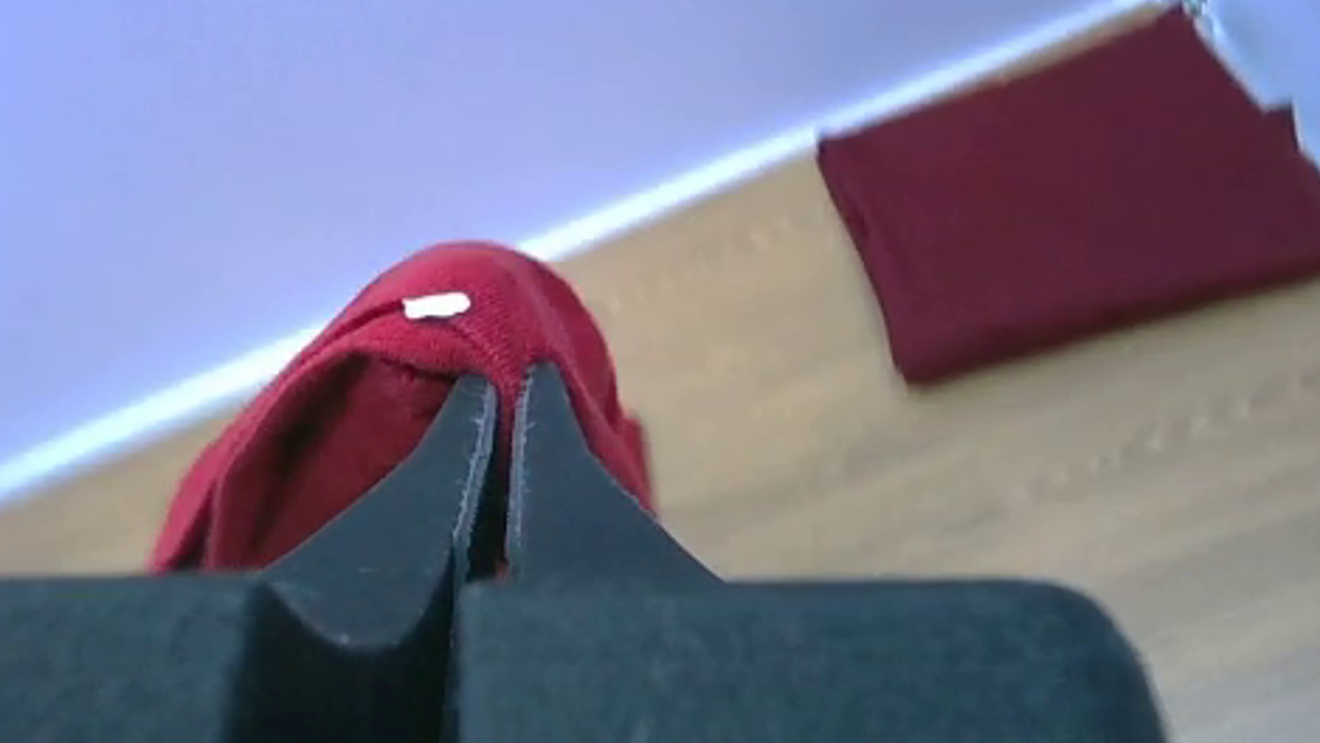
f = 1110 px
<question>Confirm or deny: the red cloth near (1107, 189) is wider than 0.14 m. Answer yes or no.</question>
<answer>Yes.</answer>
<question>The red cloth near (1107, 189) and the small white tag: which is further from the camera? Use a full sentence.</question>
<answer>Checking the red cloth near (1107, 189) against the small white tag, the farther from the camera turns out to be the red cloth.</answer>
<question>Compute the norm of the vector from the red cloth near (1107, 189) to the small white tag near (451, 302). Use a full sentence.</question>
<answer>A straight line from the red cloth near (1107, 189) to the small white tag near (451, 302) would be 0.590 m long.</answer>
